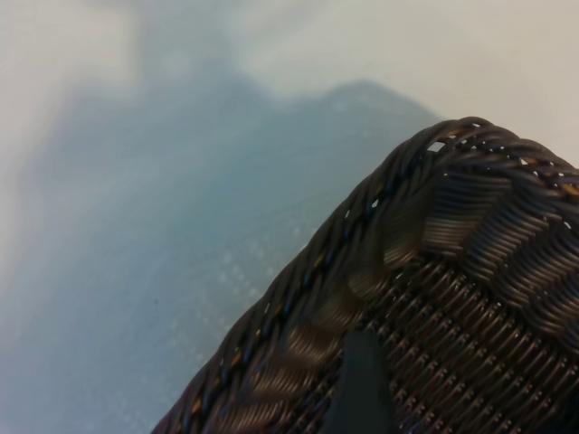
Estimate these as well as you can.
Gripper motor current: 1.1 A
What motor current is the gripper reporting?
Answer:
The gripper motor current is 1.1 A.
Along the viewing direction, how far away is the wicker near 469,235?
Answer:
The wicker near 469,235 appears at a camera distance of 7.9 inches.
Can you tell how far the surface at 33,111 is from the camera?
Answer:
From where the picture was taken, the surface at 33,111 is about 9.0 inches away.
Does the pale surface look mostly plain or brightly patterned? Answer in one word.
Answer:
Plain
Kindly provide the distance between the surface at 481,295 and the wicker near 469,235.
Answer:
The surface at 481,295 and the wicker near 469,235 are 1.2 inches apart.
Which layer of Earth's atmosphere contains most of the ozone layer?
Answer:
The stratosphere
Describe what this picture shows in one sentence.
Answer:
A dark brown woven basket sits on a pale surface with a soft shadow falling beside it.
